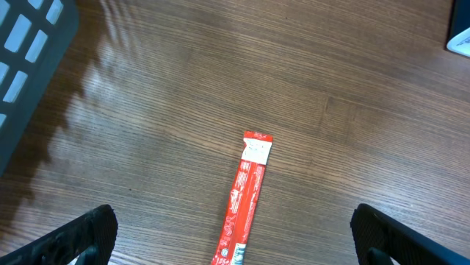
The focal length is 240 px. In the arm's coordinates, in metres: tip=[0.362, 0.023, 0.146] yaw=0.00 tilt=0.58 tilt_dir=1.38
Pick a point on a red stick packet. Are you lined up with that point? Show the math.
Red stick packet: pixel (258, 140)
Going straight down, the gripper lands at: (216, 181)
Error right in the image ≈ 0.044 m
Error up in the image ≈ 0.043 m
Image right, in the arm's axes = (cos(yaw), sin(yaw)) = (cos(0.00), sin(0.00)) = (1.000, 0.000)
Image up, in the arm's axes = (-sin(yaw), cos(yaw)) = (0.000, 1.000)
Move = error right × image right + error up × image up = 0.044 × (1.000, 0.000) + 0.043 × (0.000, 1.000) = (0.044, 0.043) m
Target = tip + move = (0.362, 0.023) + (0.044, 0.043) = (0.406, 0.066) m
Length of the move = √(0.044² + 0.043²) = 0.062 m
Lined up (within 0.02 m)? 0.062 ≥ 0.02, so no
